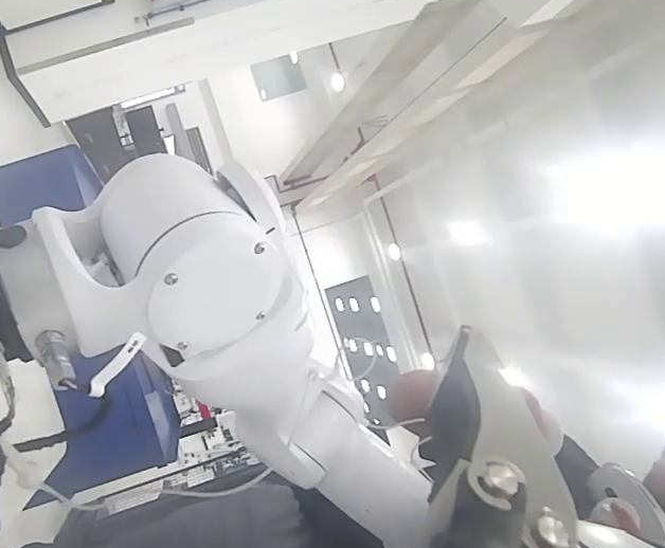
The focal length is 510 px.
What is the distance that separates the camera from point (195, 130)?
7135 mm

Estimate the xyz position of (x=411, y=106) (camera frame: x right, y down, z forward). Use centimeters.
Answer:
(92.7, -203.5, 666.8)

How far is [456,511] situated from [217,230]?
0.171 metres

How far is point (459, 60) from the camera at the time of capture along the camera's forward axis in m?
6.046

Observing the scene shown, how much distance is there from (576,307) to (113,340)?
20.300 ft

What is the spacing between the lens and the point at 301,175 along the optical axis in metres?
8.004

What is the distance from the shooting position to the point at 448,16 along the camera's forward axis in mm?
5932

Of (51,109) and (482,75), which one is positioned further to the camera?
(482,75)

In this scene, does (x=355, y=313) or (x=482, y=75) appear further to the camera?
(x=355, y=313)

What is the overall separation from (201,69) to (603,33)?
384.8 centimetres

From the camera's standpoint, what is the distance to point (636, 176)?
209.69 inches

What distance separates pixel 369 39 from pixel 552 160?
8.171ft

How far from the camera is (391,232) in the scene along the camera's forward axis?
26.653ft

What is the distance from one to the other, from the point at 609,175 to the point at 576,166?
0.343m

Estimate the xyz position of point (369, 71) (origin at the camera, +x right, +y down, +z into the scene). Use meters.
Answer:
(0.424, -2.475, 6.602)

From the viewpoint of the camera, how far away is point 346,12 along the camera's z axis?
5115 mm

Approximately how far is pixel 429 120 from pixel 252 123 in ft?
7.809

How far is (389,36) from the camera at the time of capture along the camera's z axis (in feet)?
20.492

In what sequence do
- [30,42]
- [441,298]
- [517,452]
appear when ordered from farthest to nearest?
1. [441,298]
2. [30,42]
3. [517,452]

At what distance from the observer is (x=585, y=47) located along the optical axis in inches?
221.48

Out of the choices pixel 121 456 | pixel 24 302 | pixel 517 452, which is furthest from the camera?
pixel 121 456

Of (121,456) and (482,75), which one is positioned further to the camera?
(482,75)

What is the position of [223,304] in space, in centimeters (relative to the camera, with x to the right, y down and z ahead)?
(-5.3, 1.5, 24.7)
